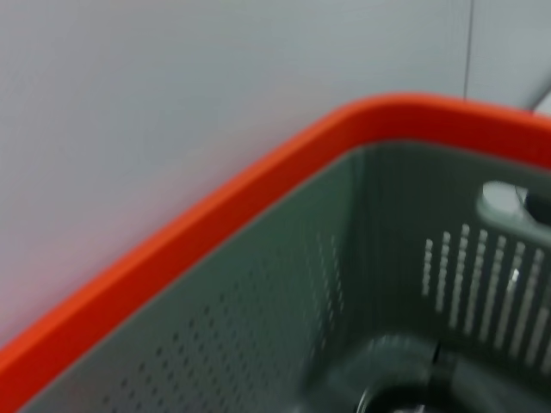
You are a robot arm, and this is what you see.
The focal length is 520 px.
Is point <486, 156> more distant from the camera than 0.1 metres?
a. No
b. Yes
b
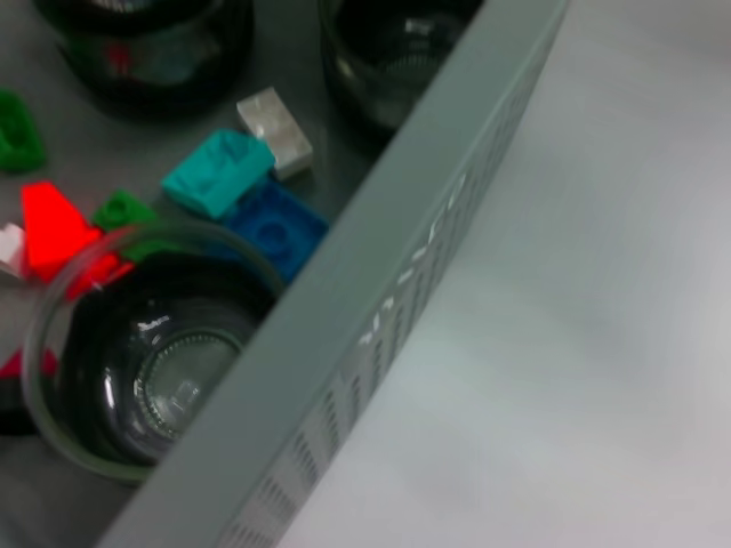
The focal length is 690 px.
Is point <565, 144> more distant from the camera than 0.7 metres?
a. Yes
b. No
b
